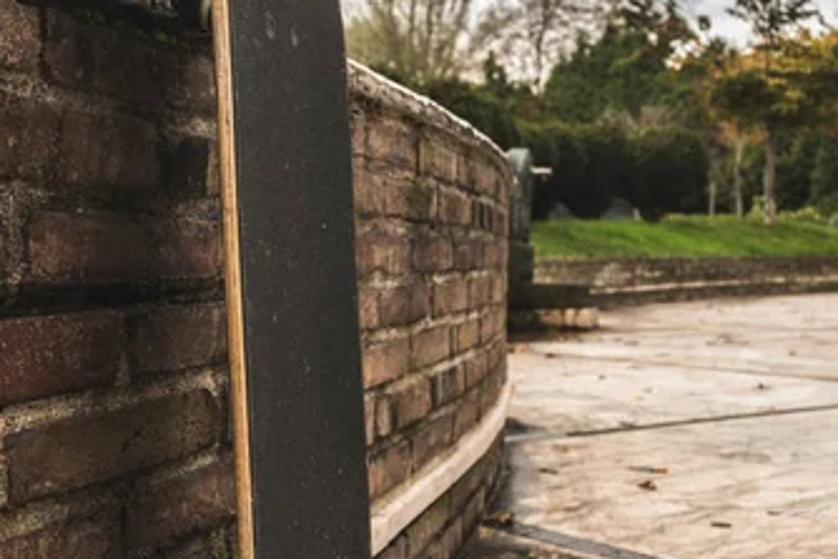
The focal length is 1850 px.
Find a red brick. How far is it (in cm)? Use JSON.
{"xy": [106, 444], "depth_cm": 113.8}
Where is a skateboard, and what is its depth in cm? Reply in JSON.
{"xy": [279, 317], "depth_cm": 110.3}
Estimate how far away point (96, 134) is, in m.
1.13
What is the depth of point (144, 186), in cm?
118.4
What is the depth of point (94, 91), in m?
1.12
